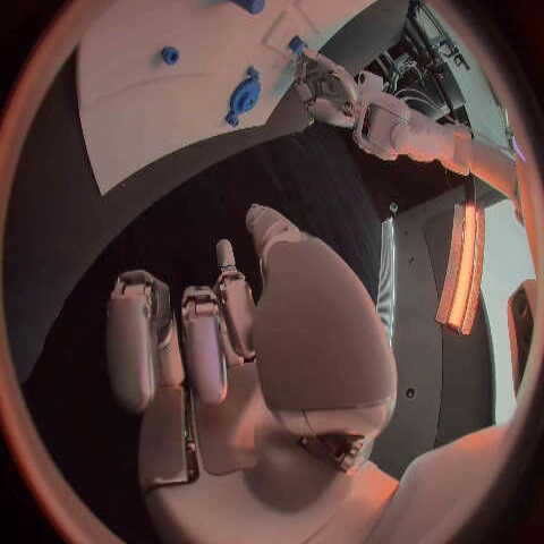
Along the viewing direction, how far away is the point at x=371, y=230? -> Somewhere near 186.4 centimetres.
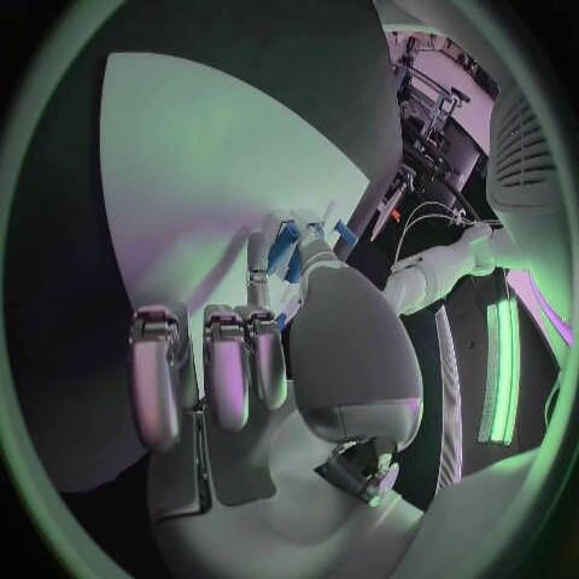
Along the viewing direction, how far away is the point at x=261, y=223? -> Somewhere near 12.9 centimetres.
